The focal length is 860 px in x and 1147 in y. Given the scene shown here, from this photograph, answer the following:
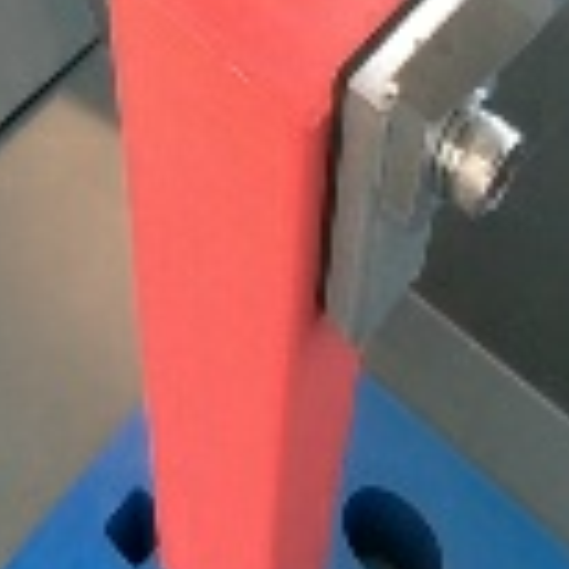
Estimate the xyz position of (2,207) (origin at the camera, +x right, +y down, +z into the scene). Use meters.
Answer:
(-0.173, -0.036, 0.521)

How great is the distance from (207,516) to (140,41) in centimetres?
9.3

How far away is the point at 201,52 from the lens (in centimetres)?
12.2

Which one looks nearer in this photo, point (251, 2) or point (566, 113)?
point (251, 2)

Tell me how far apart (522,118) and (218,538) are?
270mm

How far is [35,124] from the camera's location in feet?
1.82

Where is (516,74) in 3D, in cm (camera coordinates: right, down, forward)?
(10.5, -7.1, 40.9)

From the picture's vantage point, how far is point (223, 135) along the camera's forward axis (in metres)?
0.13

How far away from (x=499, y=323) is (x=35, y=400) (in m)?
0.25

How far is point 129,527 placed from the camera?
381 millimetres

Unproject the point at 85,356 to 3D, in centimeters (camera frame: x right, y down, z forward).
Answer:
(-11.0, 3.0, 46.7)

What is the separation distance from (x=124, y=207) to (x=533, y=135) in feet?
0.78

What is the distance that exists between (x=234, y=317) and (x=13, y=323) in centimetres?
36.0

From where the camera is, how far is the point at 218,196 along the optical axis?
13.5 cm

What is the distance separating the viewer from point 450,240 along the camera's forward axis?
1.518 feet

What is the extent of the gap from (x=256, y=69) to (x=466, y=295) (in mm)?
364

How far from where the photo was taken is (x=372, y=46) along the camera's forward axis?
121 millimetres

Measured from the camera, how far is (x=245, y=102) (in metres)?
0.12

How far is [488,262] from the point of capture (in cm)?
45.2
